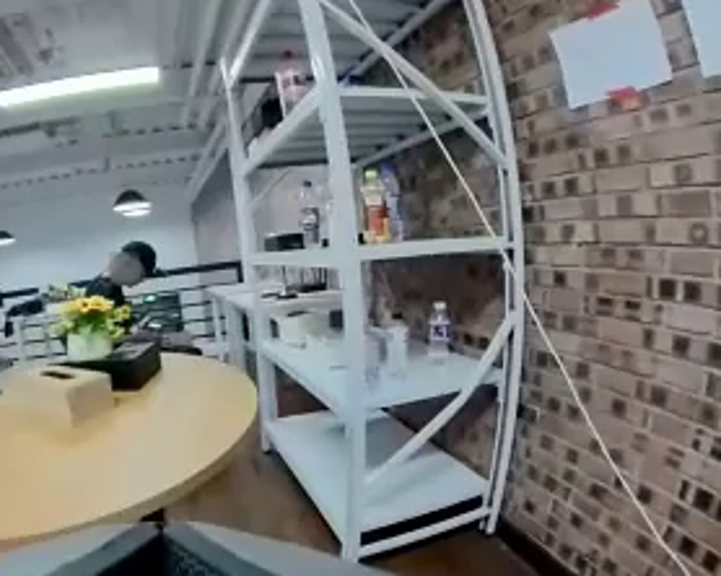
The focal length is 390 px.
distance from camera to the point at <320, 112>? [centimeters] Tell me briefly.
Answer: The estimated depth of the point at <320, 112> from the camera is 95.6 centimeters.
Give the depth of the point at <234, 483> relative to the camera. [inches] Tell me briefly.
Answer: Measured from the camera, the point at <234, 483> is 59.0 inches away.
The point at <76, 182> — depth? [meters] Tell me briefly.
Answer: The point at <76, 182> has a depth from the camera of 3.803 meters.
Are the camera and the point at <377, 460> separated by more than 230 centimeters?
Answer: No
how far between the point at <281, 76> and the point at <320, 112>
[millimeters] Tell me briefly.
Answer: Taking depth into account, the point at <281, 76> and the point at <320, 112> are 513 millimeters apart.
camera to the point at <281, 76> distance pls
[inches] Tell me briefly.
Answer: The point at <281, 76> is at a depth of 52.2 inches.
